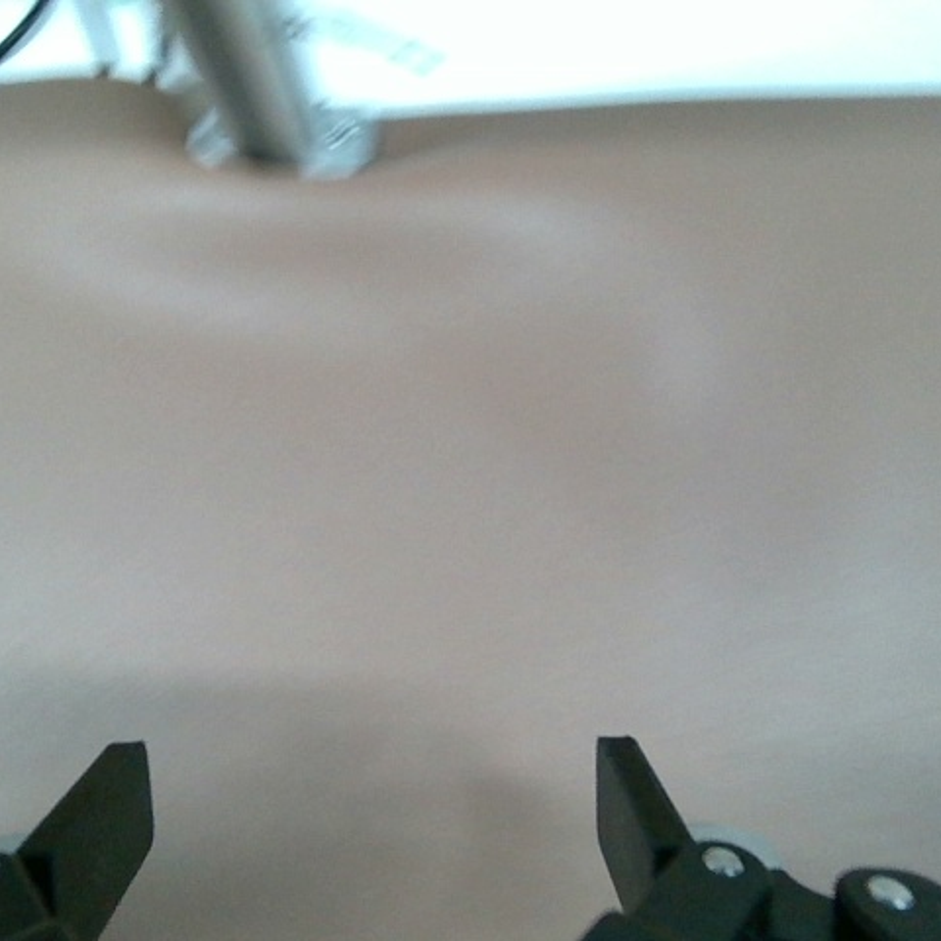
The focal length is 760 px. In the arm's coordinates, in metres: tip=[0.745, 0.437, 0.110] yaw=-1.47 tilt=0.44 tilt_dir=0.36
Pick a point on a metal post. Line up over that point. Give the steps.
Metal post: pixel (265, 97)
Where the gripper would land: (429, 737)
Error right in the picture ≈ -0.058 m
Error up in the picture ≈ 0.246 m
Picture right, in the arm's axes = (cos(yaw), sin(yaw)) = (cos(-1.47), sin(-1.47)) = (0.101, -0.995)
Picture up, in the arm's axes = (-sin(yaw), cos(yaw)) = (0.995, 0.101)
Move = error right · picture right + error up · picture up = -0.058 · (0.101, -0.995) + 0.246 · (0.995, 0.101) = (0.239, 0.083) m
Goal = tip + move = (0.745, 0.437) + (0.239, 0.083) = (0.984, 0.520) m
Length of the move = √(0.239² + 0.083²) = 0.253 m
Already lined up (within 0.02 m)? 0.253 ≥ 0.02, so no
